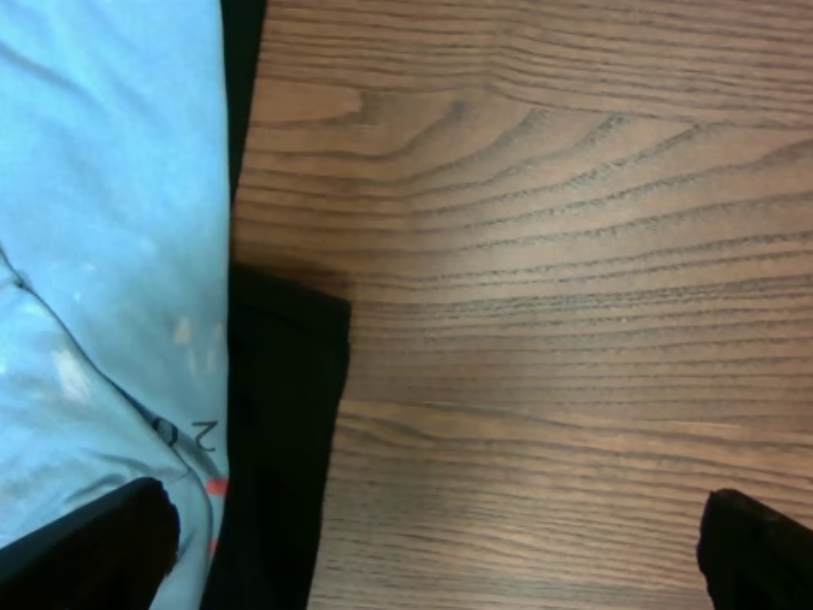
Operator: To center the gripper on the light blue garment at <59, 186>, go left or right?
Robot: Left
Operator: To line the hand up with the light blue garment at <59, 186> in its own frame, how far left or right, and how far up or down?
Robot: 13.9 cm left, 2.3 cm up
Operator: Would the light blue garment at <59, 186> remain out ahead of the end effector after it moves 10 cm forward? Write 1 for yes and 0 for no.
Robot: 1
